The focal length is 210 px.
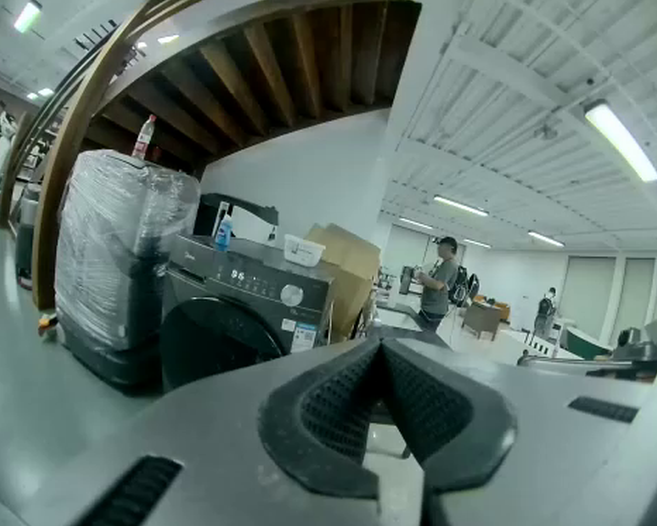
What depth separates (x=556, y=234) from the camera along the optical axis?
3.071 meters

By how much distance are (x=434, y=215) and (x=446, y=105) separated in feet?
11.806

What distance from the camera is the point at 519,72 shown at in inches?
28.05

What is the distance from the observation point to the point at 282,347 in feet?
2.187

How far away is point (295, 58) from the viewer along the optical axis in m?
1.081

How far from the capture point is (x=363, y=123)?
1.878 m

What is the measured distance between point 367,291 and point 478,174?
2534 millimetres

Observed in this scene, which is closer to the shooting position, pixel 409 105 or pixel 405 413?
pixel 405 413

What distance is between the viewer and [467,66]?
1.020 m

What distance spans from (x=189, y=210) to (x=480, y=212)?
171.30 inches

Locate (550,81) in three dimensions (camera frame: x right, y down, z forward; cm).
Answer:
(153.6, -130.4, 65.9)

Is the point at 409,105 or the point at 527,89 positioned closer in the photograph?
the point at 527,89

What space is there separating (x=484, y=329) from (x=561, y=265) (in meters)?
2.672

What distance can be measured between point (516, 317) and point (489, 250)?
6.795ft

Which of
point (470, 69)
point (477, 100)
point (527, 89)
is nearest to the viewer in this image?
point (527, 89)

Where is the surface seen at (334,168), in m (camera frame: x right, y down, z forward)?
(0.040, -0.929, 1.983)

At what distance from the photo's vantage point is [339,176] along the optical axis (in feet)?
6.560

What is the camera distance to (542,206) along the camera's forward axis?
2.311 m

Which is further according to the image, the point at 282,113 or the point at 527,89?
the point at 282,113

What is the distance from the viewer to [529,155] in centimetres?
160.2

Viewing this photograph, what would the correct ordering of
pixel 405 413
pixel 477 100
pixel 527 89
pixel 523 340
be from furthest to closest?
pixel 523 340 → pixel 477 100 → pixel 527 89 → pixel 405 413

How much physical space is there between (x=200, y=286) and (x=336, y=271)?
51.8 centimetres

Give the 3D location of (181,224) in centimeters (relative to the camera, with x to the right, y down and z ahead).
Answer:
(-78.3, -17.9, 104.6)
